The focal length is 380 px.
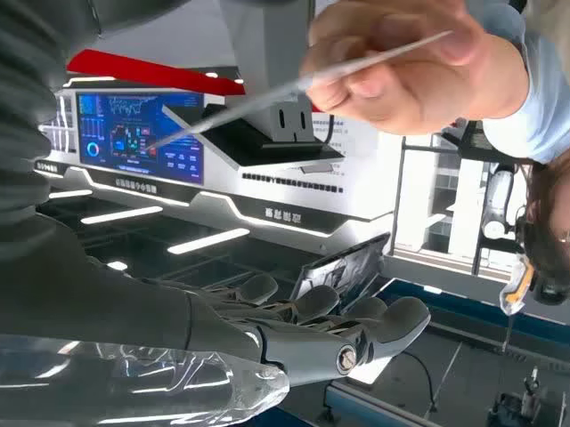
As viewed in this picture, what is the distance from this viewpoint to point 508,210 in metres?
1.63

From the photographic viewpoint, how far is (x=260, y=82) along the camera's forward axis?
102.9 centimetres

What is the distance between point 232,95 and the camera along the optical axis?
1.07 m

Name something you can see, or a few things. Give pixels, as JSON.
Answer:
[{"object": "thin card", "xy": [303, 84]}]

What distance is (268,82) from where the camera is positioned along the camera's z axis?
1.02m
